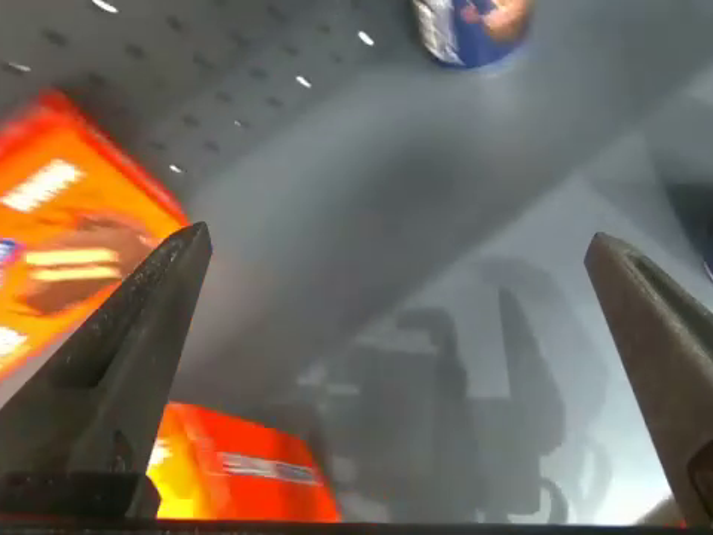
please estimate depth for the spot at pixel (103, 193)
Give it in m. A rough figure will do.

It's 0.25 m away.

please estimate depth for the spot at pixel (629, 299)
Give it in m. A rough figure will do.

It's 0.11 m away.

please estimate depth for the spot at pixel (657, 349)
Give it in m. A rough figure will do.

It's 0.10 m away.

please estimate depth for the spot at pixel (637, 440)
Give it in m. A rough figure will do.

It's 0.19 m away.

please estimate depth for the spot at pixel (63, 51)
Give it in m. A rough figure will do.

It's 0.24 m away.

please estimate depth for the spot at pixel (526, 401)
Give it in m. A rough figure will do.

It's 0.21 m away.

